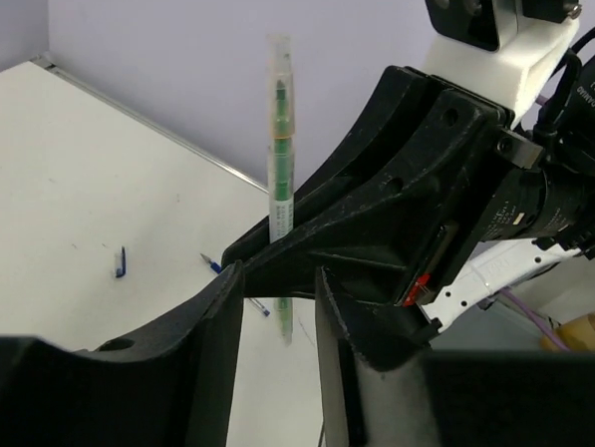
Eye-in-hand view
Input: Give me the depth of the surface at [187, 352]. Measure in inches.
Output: About 2.9 inches
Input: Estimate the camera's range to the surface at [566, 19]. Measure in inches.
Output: About 5.8 inches
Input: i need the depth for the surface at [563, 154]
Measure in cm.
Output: About 19.8 centimetres
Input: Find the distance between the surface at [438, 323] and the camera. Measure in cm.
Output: About 48.5 centimetres
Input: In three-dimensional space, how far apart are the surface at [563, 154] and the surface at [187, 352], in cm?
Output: About 20.9 centimetres
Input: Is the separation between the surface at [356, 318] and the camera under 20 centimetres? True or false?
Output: True
